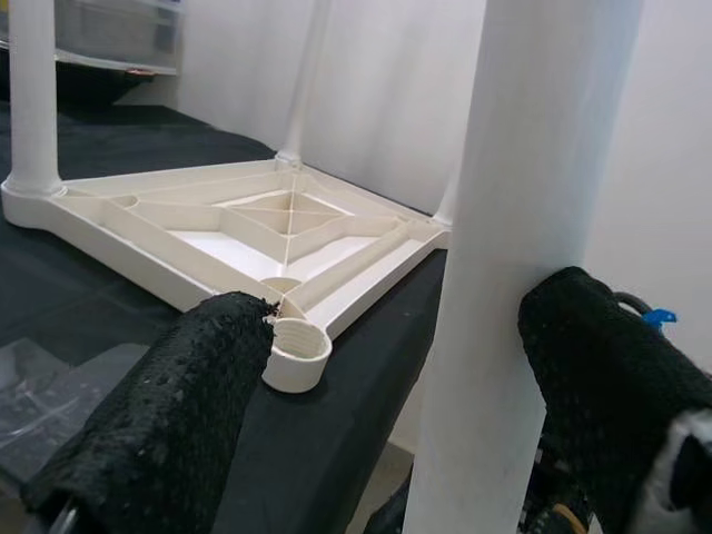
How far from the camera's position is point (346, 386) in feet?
1.34

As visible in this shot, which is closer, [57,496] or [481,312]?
[57,496]

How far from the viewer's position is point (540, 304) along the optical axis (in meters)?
0.09

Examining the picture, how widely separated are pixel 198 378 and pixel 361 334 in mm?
425

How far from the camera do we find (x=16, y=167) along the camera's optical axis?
1.525 ft

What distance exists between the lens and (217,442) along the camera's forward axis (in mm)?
69

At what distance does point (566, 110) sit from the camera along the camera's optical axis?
0.09 meters

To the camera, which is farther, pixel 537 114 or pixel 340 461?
pixel 340 461

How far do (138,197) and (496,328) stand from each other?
528 mm

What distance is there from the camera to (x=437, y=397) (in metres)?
0.11

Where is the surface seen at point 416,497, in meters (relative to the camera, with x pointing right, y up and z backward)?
(0.015, -0.061, -0.121)

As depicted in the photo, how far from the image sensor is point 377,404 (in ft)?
1.32

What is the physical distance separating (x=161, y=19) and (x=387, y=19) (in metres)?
0.49

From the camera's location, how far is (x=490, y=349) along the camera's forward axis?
3.96 inches

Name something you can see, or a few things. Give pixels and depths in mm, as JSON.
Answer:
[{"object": "leg", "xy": [524, 255], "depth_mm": 93}]

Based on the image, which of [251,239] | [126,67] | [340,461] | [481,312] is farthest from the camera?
[126,67]

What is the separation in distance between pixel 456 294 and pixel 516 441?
38 mm

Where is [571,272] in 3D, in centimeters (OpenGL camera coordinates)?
(4.1, 0.0, -8.8)
